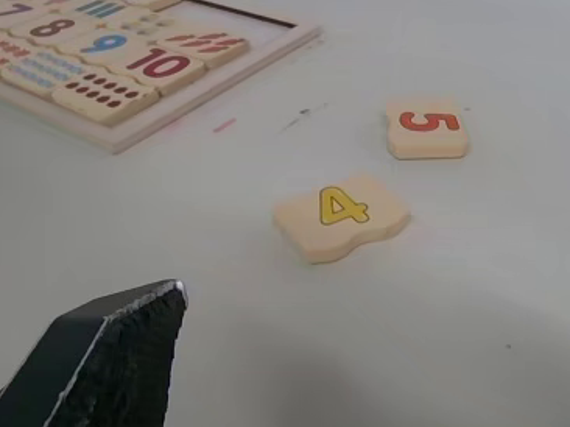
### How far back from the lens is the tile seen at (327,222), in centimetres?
Roughly 18.1 centimetres.

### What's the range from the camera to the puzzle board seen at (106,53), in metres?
Maybe 0.269 metres.

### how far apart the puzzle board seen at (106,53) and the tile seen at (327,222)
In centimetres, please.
Straight line: 15.6 centimetres.

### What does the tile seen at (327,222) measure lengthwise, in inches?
About 1.5 inches, I think.

